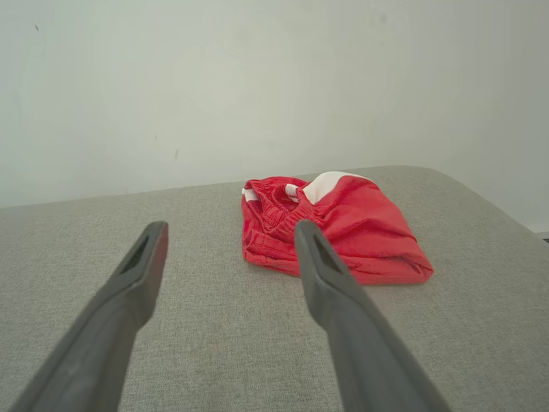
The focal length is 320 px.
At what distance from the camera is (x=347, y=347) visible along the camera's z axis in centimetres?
7.3

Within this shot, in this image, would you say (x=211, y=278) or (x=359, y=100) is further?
(x=359, y=100)

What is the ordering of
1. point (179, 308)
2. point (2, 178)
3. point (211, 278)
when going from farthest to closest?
1. point (2, 178)
2. point (211, 278)
3. point (179, 308)

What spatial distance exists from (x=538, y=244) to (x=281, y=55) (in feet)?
1.395

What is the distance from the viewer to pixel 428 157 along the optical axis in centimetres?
65.5

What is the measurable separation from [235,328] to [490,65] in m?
0.632

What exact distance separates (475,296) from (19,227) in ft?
1.615

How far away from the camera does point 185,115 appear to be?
54.9 cm

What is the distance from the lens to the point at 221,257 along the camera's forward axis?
304mm

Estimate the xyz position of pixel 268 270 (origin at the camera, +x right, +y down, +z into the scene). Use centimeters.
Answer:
(-0.6, 5.8, 29.0)

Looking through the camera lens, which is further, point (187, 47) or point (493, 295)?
point (187, 47)

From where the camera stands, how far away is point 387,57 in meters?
0.552

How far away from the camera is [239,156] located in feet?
1.971

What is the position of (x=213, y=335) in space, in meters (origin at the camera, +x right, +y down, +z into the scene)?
(-0.046, 0.096, 0.235)

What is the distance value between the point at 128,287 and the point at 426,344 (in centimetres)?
22.5

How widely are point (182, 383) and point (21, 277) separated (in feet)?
0.669

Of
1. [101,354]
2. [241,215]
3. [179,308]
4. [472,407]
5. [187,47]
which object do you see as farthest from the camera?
[187,47]

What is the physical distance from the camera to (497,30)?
554 mm

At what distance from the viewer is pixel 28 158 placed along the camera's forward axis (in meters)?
0.544

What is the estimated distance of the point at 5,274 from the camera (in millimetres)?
286

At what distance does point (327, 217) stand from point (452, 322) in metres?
0.125

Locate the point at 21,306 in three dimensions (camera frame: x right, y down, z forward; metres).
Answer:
(-0.218, 0.087, 0.252)
